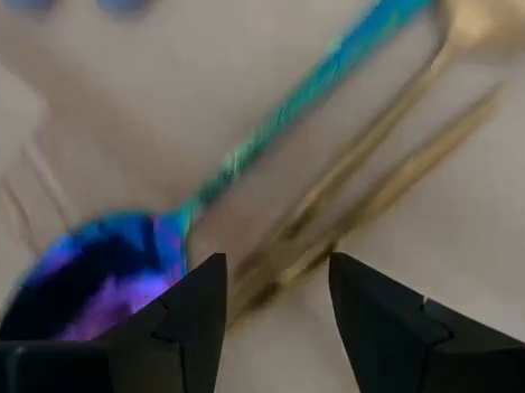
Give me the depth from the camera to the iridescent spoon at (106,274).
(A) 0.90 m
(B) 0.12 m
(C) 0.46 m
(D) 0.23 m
B
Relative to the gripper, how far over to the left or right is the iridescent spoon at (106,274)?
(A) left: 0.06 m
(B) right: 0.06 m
A
